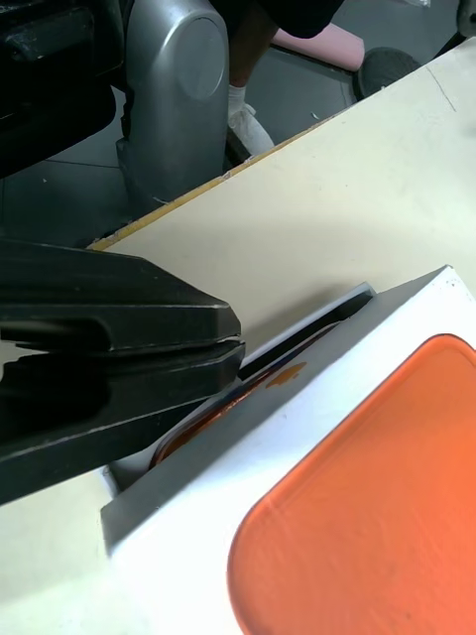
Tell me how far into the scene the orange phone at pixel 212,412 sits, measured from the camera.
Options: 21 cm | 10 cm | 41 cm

10 cm

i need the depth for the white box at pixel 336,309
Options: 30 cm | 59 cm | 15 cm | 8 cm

15 cm

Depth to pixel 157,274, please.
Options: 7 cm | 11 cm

7 cm

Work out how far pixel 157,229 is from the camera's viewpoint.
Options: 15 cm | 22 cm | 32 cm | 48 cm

15 cm

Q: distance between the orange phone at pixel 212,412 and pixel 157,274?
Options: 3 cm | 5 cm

5 cm

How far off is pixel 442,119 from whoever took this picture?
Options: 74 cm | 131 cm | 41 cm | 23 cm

23 cm

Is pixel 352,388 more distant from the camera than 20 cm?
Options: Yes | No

No

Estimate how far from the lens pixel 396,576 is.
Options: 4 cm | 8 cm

8 cm

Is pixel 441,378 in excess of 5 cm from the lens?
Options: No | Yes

Yes

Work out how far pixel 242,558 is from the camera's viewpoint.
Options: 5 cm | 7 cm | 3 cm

7 cm

